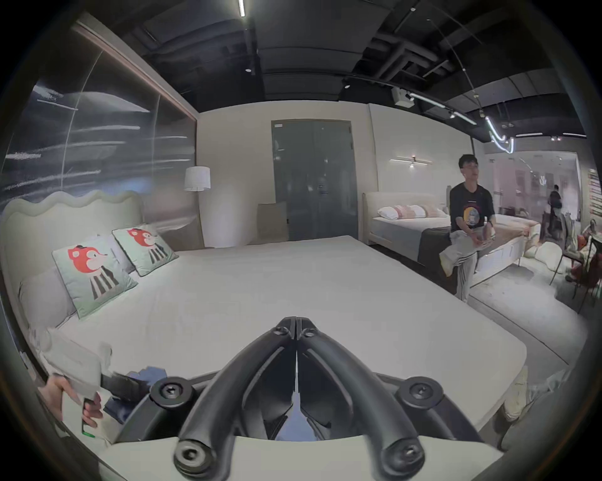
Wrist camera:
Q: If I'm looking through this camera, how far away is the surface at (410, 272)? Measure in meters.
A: 0.676
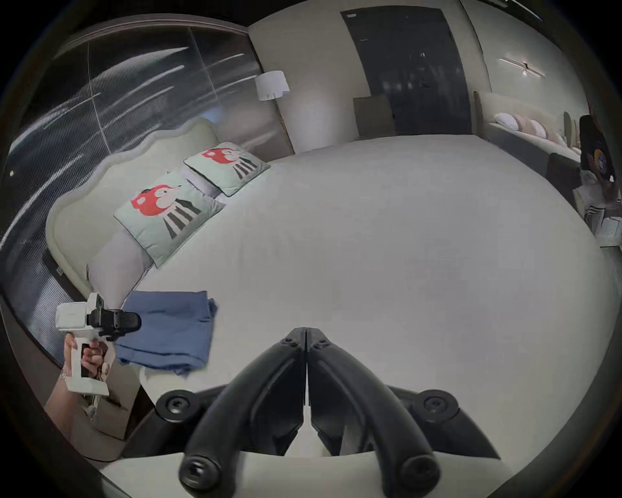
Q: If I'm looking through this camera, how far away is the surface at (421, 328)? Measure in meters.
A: 0.183
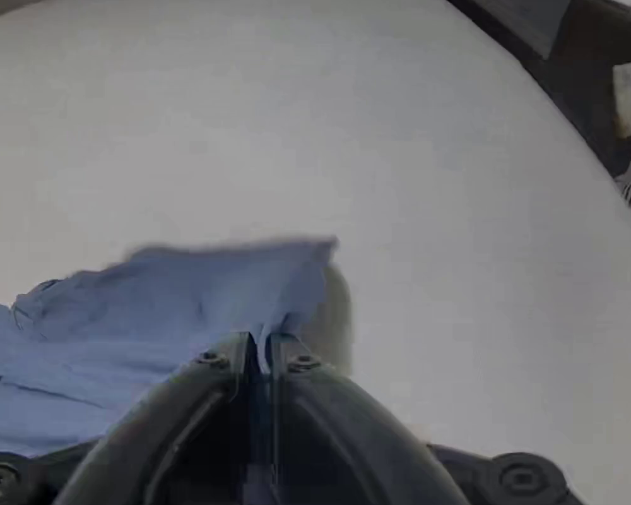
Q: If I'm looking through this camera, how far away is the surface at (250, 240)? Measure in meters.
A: 0.287
